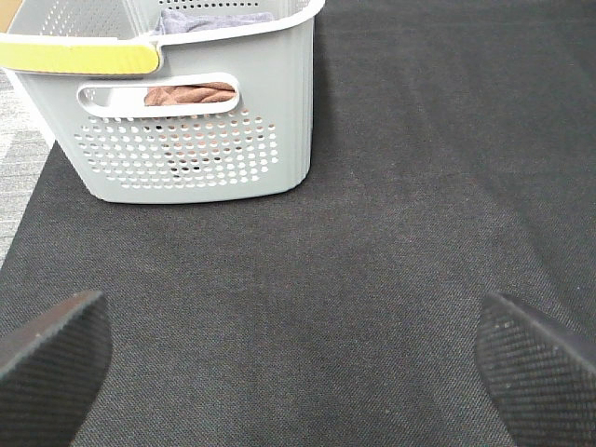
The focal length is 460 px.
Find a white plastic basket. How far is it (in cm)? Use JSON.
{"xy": [238, 148], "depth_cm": 39.0}
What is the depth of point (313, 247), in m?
0.411
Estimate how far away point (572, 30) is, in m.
0.606
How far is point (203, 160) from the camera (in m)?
0.397
